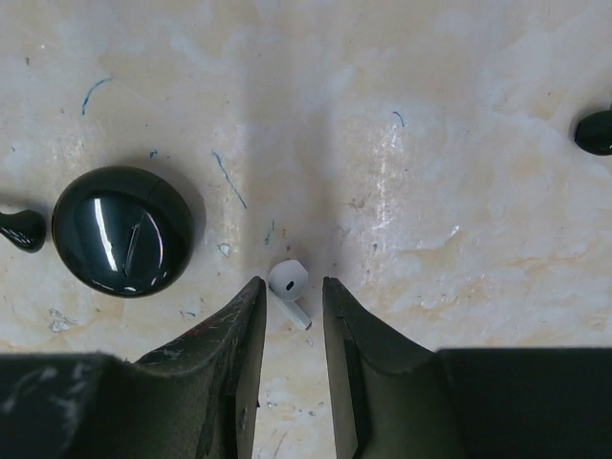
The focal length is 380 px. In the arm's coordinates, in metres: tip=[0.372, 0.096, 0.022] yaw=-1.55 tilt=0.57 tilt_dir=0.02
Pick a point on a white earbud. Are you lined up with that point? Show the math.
White earbud: pixel (288, 277)
Spot straight below the gripper: (296, 283)
Offset right in the image ≈ -0.003 m
Offset up in the image ≈ 0.003 m
Image right, in the arm's axes = (cos(yaw), sin(yaw)) = (cos(-1.55), sin(-1.55)) = (0.021, -1.000)
Image up, in the arm's axes = (-sin(yaw), cos(yaw)) = (1.000, 0.021)
Move = offset right × image right + offset up × image up = -0.003 × (0.021, -1.000) + 0.003 × (1.000, 0.021) = (0.003, 0.003) m
New position = tip + move = (0.372, 0.096) + (0.003, 0.003) = (0.375, 0.099) m
Distance to move = √(0.003² + 0.003²) = 0.004 m
Lined up (within 0.02 m)? 0.004 < 0.02, so yes
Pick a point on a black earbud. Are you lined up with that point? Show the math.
Black earbud: pixel (24, 229)
Spot straight below the gripper: (296, 283)
Offset right in the image ≈ -0.100 m
Offset up in the image ≈ 0.023 m
Image right, in the arm's axes = (cos(yaw), sin(yaw)) = (cos(-1.55), sin(-1.55)) = (0.021, -1.000)
Image up, in the arm's axes = (-sin(yaw), cos(yaw)) = (1.000, 0.021)
Move = offset right × image right + offset up × image up = -0.100 × (0.021, -1.000) + 0.023 × (1.000, 0.021) = (0.021, 0.100) m
New position = tip + move = (0.372, 0.096) + (0.021, 0.100) = (0.393, 0.196) m
Distance to move = √(0.021² + 0.100²) = 0.102 m
Lined up (within 0.02 m)? 0.102 ≥ 0.02, so no
